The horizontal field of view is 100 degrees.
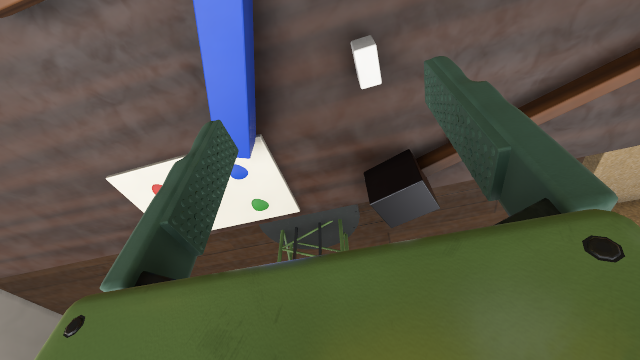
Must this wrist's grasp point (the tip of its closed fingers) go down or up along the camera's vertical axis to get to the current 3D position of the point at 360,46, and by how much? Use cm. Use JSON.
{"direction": "up", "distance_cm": 10.4}

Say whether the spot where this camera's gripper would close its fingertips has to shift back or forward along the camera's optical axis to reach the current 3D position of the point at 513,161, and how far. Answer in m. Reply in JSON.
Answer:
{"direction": "back", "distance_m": 0.068}

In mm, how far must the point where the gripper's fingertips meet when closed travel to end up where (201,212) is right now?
76

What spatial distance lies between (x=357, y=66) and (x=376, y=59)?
0.021 m

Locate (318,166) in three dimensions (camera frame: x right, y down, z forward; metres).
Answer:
(-0.002, -0.021, 0.431)

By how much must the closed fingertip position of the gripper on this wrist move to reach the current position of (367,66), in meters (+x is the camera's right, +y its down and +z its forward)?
(0.051, -0.086, 0.150)

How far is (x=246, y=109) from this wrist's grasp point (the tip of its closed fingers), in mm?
191

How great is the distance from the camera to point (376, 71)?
295 mm

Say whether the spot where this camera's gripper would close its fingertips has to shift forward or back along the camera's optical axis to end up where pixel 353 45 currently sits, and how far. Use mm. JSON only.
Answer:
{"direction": "forward", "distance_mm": 151}

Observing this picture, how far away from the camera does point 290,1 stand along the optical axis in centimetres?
28.1

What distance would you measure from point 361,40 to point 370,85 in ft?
0.159

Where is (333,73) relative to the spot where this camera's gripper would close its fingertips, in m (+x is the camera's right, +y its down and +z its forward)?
(0.016, -0.094, 0.190)

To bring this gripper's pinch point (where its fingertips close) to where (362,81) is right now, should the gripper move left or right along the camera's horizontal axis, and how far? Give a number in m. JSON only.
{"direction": "right", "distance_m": 0.047}

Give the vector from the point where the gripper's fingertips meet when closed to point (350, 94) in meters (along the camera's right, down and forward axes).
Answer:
(0.039, -0.074, 0.209)

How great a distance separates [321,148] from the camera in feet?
1.336

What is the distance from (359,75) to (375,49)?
0.030m

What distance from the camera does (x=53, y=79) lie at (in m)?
0.332

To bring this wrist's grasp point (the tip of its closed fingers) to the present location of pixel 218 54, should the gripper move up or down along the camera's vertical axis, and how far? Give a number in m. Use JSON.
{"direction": "up", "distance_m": 0.088}

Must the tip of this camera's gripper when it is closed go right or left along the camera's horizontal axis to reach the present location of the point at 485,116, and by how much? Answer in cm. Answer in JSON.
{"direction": "right", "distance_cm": 5.1}

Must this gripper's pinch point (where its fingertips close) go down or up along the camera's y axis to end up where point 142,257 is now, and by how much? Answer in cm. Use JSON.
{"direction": "down", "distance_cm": 6.0}
